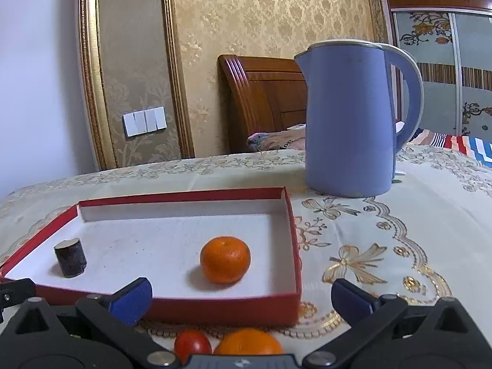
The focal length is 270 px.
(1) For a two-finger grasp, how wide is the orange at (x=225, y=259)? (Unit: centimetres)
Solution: 4.3 centimetres.
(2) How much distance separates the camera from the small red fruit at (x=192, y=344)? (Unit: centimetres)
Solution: 15.3 centimetres.
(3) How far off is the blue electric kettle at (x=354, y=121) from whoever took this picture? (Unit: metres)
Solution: 0.341 metres.
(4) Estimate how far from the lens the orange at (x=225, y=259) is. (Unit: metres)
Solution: 0.221 metres.
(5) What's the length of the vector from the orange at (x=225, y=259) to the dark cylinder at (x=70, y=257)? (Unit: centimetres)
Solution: 17.5 centimetres.
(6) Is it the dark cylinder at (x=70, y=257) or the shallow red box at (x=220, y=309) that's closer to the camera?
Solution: The shallow red box.
